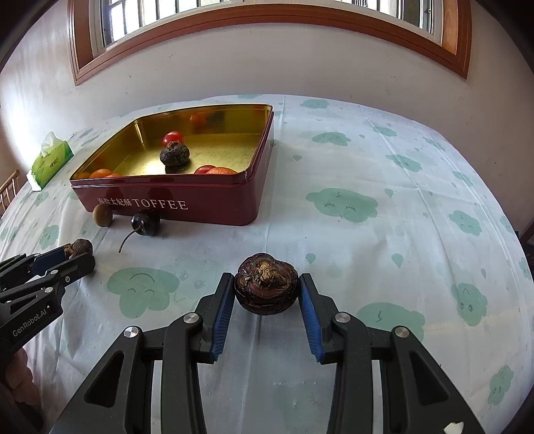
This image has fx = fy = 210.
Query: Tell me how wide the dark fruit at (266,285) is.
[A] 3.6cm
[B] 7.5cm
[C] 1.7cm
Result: A
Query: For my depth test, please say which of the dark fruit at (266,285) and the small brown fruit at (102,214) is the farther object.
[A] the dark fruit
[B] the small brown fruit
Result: B
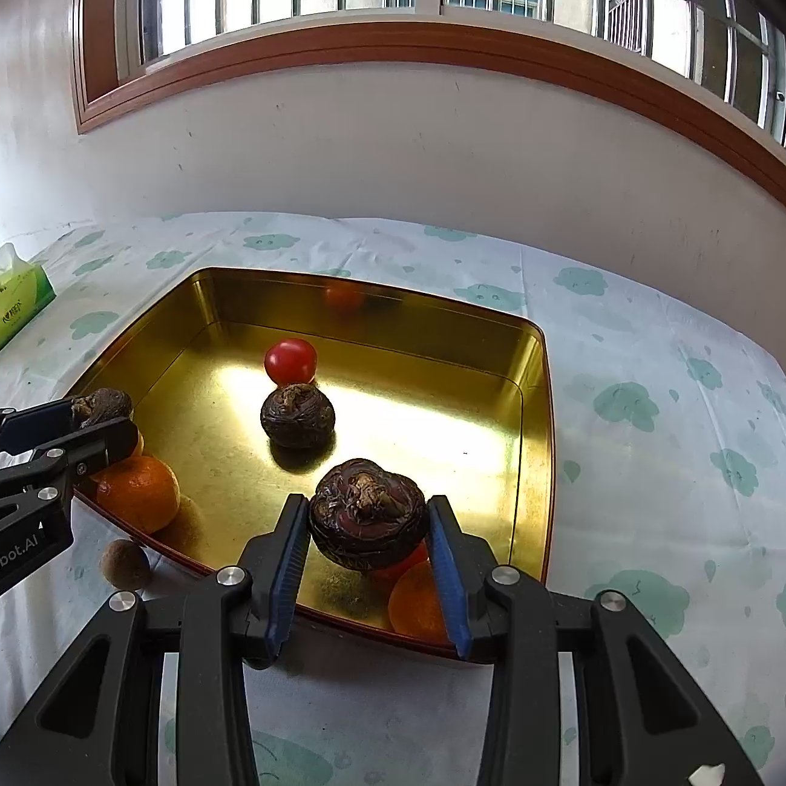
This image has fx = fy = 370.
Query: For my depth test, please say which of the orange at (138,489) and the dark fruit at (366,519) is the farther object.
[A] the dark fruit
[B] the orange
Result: B
